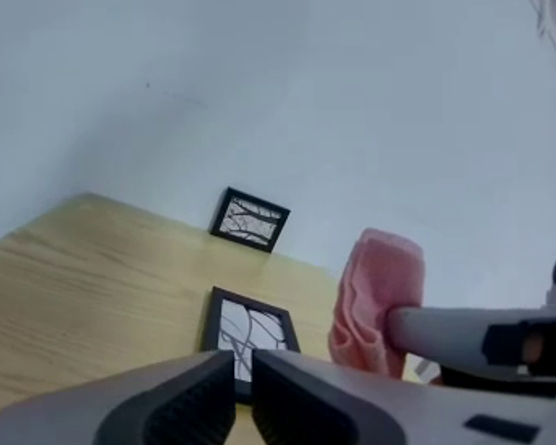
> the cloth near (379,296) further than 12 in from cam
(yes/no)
No
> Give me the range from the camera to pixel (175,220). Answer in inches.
18.8 in
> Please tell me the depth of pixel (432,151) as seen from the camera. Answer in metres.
0.612 m
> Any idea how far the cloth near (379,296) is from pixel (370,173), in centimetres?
48.2 cm
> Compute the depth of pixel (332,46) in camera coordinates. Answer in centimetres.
45.9 cm
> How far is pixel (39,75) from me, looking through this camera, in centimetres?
30.2 cm
